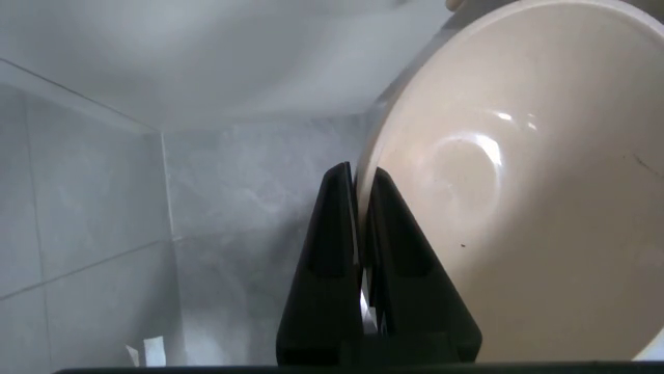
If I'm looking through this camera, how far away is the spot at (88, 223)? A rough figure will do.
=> 47 cm
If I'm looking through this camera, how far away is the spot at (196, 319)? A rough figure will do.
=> 79 cm
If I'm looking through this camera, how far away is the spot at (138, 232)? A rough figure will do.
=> 61 cm
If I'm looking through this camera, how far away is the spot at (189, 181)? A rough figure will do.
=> 77 cm
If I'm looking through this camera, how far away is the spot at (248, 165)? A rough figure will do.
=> 78 cm
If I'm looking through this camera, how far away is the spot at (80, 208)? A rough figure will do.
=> 46 cm
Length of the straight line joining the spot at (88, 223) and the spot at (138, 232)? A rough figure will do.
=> 14 cm
